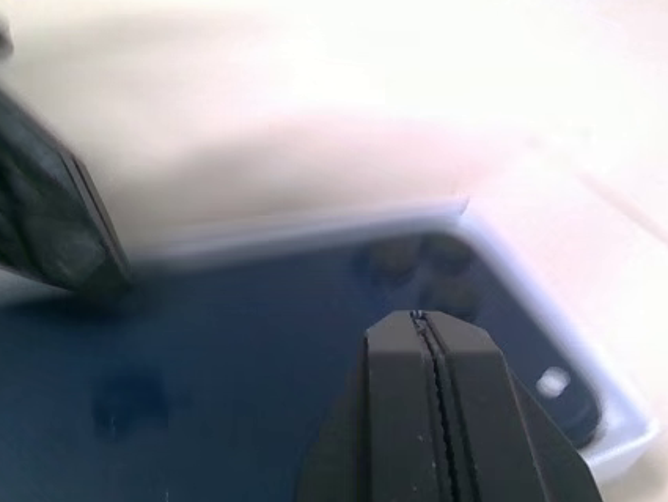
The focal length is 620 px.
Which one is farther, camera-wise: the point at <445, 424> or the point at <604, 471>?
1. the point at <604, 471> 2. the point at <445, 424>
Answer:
1
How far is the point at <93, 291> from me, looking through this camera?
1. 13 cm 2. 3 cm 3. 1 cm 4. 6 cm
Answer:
1
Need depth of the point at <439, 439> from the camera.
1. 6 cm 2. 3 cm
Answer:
1
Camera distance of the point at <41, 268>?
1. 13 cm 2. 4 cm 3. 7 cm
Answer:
1
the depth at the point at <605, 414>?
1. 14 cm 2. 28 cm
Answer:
1
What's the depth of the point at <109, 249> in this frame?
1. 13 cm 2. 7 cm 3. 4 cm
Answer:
1
